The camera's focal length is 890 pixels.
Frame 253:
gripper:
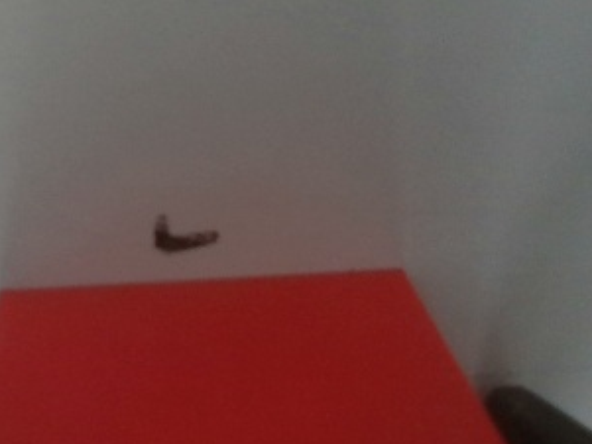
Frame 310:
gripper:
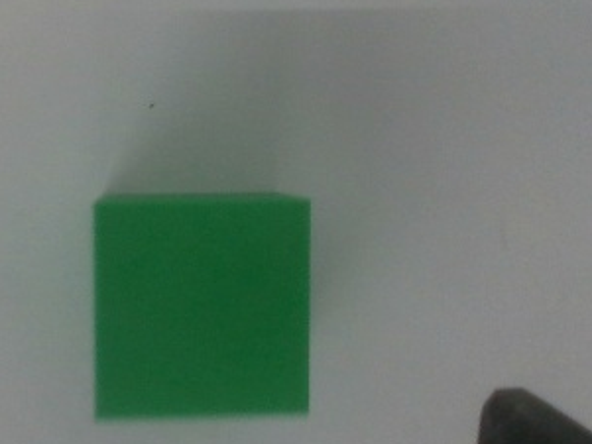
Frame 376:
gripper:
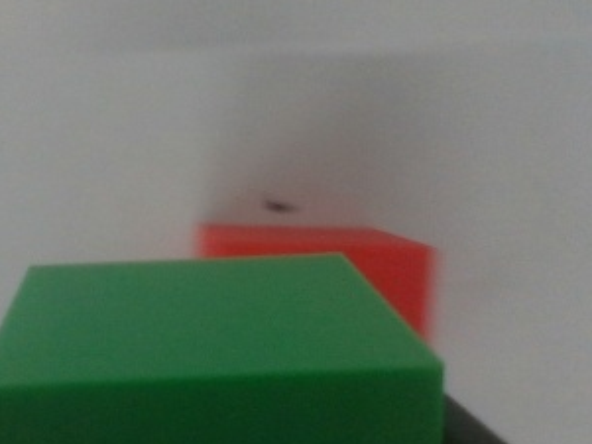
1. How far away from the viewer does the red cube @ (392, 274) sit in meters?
0.228
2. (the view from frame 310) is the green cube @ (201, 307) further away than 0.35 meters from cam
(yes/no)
No.
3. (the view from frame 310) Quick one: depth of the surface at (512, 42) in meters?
0.250
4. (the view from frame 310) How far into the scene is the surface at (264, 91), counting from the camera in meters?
0.239
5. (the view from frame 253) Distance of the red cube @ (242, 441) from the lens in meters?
0.081
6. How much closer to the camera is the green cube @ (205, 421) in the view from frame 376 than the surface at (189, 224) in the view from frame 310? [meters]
0.095
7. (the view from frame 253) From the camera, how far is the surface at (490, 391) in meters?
0.111
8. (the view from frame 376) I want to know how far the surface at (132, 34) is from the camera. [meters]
0.226
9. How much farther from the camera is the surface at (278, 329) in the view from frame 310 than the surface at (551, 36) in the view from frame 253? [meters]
0.100
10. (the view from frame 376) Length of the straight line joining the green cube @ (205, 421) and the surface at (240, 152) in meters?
0.145
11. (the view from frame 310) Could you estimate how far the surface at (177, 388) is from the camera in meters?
0.191
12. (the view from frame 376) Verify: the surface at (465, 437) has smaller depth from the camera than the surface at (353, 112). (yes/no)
Yes.
